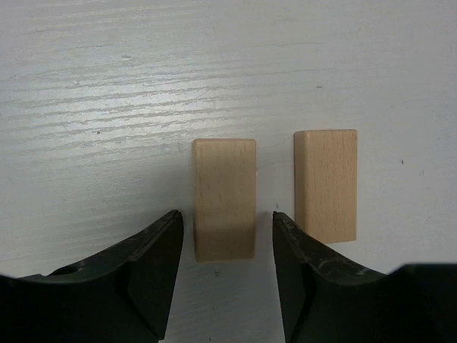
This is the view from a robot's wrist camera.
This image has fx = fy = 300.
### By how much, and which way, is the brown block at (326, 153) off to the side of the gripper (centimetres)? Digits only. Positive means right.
+5.0

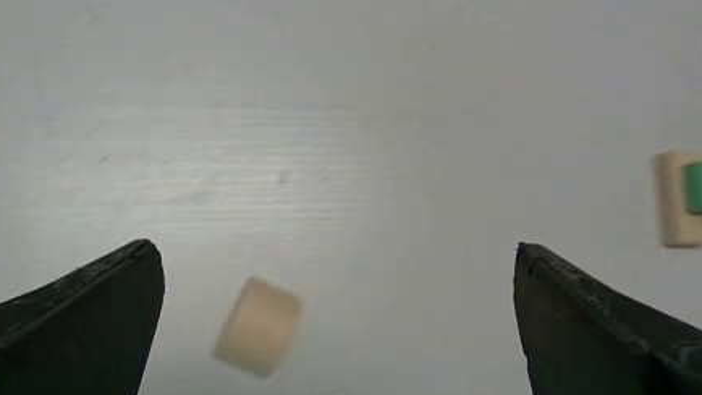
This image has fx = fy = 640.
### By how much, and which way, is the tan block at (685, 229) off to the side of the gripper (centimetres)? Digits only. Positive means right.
+21.0

